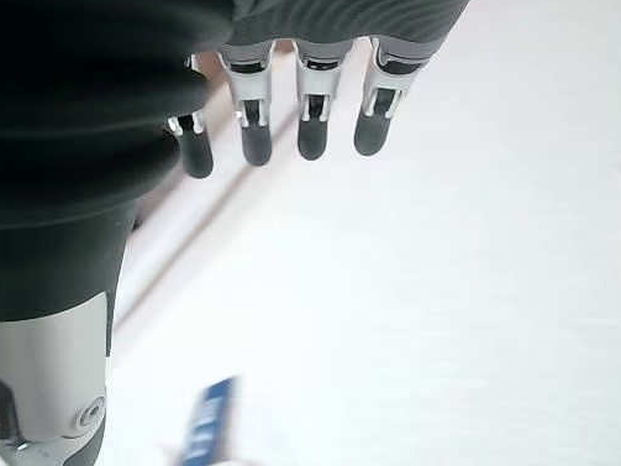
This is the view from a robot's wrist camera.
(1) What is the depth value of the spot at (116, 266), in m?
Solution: 0.064 metres.
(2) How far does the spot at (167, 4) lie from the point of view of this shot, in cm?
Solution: 4.7 centimetres.
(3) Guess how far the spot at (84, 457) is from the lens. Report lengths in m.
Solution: 0.078 metres.
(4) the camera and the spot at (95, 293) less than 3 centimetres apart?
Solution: Nope.
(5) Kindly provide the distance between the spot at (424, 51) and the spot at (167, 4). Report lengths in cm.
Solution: 8.5 centimetres.
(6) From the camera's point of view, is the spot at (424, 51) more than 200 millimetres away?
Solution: Nope.
